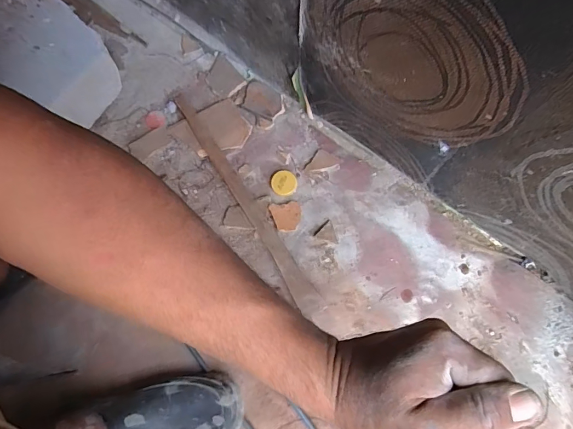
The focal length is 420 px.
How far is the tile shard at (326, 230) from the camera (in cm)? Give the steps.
Edges: (313, 235), (336, 235)
Physical size: about 3.5 cm
Size in the image = 336 - 313 = 23 px
Distance from the camera = focal length * physical size / size in the image = 420 * 3.5 / 23 = 63.9 cm
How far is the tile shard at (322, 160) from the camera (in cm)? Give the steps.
Edges: (306, 165), (339, 163)
Physical size: about 5.3 cm
Size in the image = sqrt((339 - 306)^2 + (165 - 163)^2) = 33 px
Distance from the camera = focal length * physical size / size in the image = 420 * 5.3 / 33 = 67.5 cm
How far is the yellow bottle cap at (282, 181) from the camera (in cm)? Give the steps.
Edges: (270, 182), (297, 183)
Physical size: about 4.3 cm
Size in the image = sqrt((297 - 270)^2 + (183 - 182)^2) = 27 px
Distance from the camera = focal length * physical size / size in the image = 420 * 4.3 / 27 = 66.9 cm
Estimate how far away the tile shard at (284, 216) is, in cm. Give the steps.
Edges: (268, 209), (301, 209)
Physical size: about 5.0 cm
Size in the image = 301 - 268 = 33 px
Distance from the camera = focal length * physical size / size in the image = 420 * 5.0 / 33 = 63.6 cm
